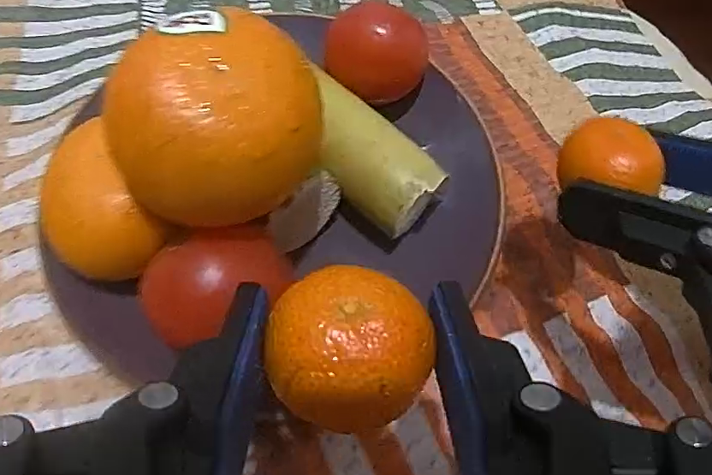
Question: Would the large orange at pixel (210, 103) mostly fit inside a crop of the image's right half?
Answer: No.

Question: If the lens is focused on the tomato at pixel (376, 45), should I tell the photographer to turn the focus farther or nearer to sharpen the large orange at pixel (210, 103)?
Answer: Nearer.

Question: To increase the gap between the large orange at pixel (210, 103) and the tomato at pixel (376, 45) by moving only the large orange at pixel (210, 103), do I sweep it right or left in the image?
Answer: Left.

